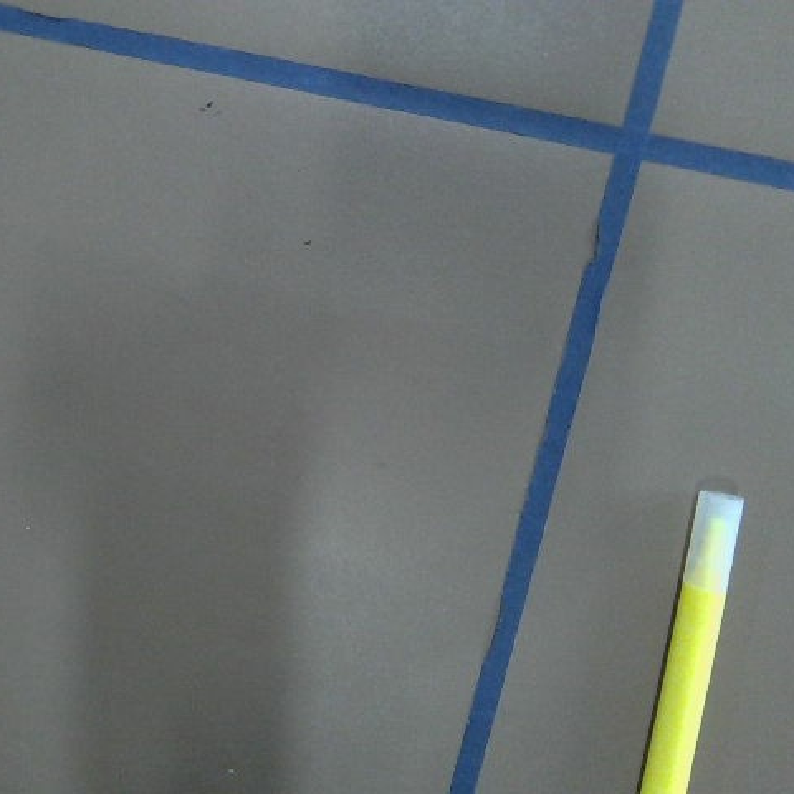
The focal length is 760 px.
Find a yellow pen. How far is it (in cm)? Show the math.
Pixel: (718, 511)
Opposite edges: (671, 640), (714, 649)
Size in pixels = sqrt((714 - 671)^2 + (649 - 640)^2) = 44 px
Real size ≈ 1.6 cm
Distance from the camera = focal length * real size / size in pixels = 760 * 1.6 / 44 = 27.6 cm
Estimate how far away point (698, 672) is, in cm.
29.5
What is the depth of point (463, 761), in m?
0.310
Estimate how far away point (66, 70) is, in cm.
29.8
